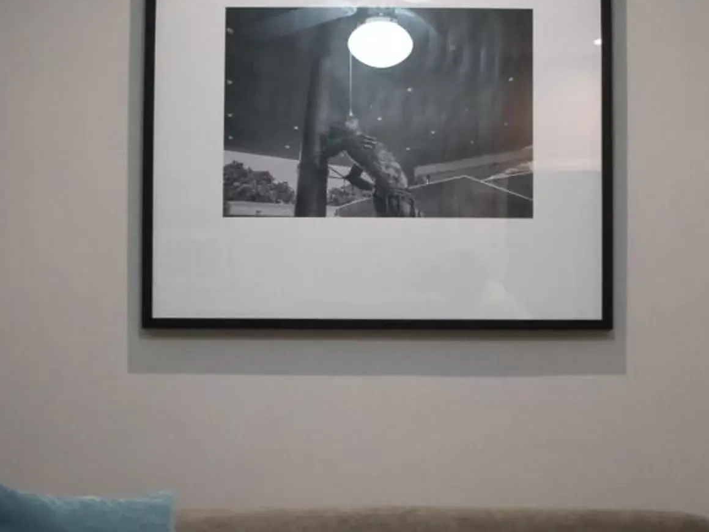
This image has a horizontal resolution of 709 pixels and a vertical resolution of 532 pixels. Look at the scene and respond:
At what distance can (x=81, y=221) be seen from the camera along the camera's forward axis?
11.1 ft

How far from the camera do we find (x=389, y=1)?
3.44m

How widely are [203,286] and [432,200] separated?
601mm

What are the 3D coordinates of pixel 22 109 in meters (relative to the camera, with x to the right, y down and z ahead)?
(-0.82, -0.38, 3.43)

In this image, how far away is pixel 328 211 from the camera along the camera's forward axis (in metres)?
3.36

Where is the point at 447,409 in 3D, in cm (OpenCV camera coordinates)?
(23, 35, 334)

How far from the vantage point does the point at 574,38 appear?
3429 millimetres

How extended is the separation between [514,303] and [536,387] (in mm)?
216

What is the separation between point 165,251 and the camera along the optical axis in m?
3.36

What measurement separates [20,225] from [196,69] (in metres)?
0.58

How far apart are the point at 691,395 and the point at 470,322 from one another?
0.58 meters

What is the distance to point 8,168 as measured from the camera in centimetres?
342

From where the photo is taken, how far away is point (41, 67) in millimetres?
3445

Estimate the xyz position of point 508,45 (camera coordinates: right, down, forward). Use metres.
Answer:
(0.38, -0.54, 3.42)

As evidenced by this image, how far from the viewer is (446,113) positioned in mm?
3396

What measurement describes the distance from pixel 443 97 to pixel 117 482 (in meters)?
1.24

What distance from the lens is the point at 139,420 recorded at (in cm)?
334

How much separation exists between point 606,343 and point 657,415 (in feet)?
0.72
